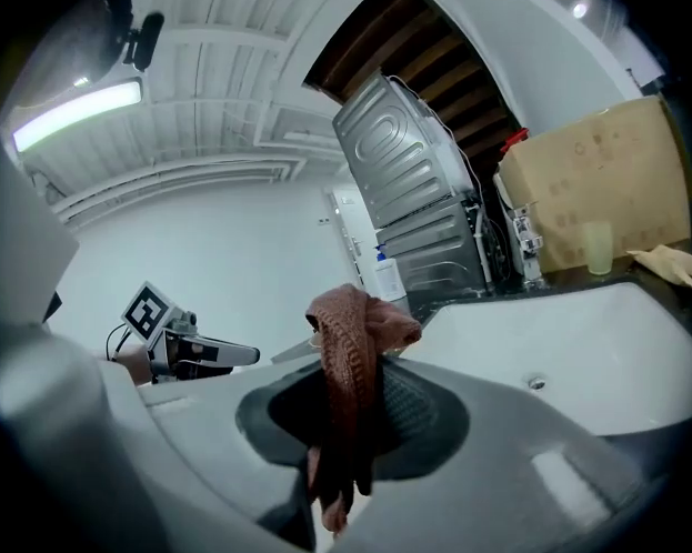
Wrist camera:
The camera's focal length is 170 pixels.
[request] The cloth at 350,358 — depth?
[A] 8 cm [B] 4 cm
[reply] [A]
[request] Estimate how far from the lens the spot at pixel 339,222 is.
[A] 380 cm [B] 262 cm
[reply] [B]
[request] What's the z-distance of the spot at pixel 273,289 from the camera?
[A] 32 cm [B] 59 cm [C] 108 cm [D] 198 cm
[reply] [D]
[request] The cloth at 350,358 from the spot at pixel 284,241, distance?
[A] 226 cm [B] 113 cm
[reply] [A]
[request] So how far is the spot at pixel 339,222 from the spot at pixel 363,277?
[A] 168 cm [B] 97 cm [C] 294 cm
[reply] [B]
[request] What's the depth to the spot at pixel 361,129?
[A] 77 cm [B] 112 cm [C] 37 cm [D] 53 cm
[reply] [A]
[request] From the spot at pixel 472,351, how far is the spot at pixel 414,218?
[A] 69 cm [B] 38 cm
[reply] [A]
